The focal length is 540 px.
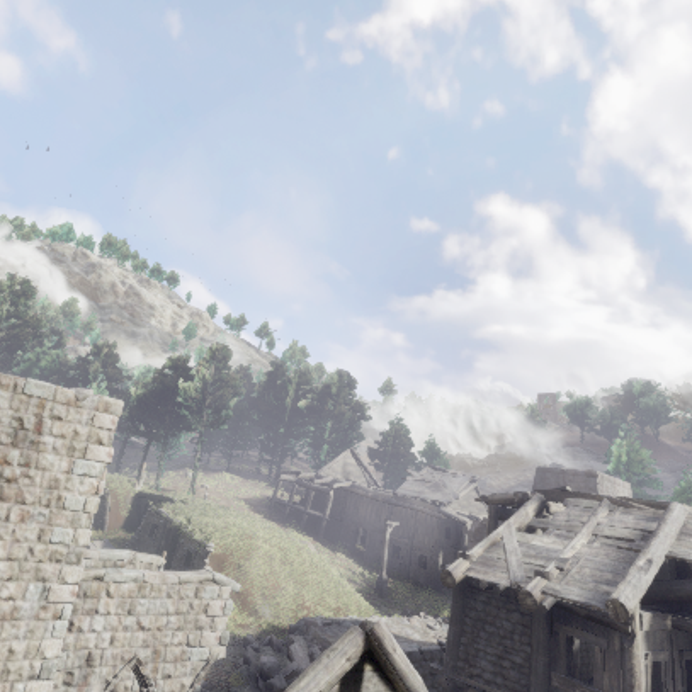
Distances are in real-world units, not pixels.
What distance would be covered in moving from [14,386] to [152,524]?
23.5 meters

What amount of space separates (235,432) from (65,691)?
58166 millimetres

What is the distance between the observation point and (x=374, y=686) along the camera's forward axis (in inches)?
417

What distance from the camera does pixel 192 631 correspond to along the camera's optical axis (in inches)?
684

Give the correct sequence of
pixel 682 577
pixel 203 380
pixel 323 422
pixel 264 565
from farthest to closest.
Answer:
pixel 323 422 > pixel 203 380 > pixel 264 565 > pixel 682 577

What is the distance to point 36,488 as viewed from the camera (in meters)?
13.2

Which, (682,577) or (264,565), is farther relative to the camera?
(264,565)

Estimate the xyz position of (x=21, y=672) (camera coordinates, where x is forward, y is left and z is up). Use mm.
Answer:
(12776, 7683, -7617)

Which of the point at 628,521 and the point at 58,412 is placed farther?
the point at 628,521

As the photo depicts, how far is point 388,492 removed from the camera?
52.0 m

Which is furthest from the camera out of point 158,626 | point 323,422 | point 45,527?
point 323,422

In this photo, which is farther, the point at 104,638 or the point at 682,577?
the point at 682,577

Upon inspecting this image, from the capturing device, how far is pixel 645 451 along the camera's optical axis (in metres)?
55.9

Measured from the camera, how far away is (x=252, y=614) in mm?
27876

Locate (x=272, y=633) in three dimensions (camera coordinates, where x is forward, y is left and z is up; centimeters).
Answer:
(2702, 371, -1342)

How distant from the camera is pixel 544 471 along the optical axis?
42083mm

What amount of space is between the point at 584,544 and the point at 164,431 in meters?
40.1

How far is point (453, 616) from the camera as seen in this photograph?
18569mm

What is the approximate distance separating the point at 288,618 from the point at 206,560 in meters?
4.99

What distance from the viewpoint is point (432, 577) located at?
44.4 metres

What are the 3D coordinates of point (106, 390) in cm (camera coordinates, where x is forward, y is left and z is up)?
(5764, 2656, -490)

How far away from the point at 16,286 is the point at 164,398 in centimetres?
1986

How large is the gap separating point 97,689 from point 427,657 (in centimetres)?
1548
